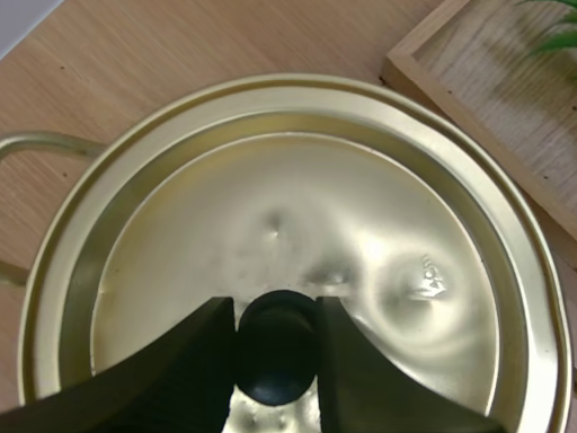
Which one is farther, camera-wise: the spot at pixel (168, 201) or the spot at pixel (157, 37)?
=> spot at pixel (157, 37)
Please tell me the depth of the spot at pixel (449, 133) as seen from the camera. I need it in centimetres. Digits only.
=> 13.7
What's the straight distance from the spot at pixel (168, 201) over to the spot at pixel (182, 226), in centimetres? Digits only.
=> 1.0
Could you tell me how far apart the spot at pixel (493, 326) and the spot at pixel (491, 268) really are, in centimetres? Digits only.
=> 1.8
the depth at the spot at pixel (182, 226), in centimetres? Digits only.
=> 14.8
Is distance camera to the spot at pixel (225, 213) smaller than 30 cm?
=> yes
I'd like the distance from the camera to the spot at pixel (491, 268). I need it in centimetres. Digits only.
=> 13.5
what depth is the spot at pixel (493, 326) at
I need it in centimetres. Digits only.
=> 13.4
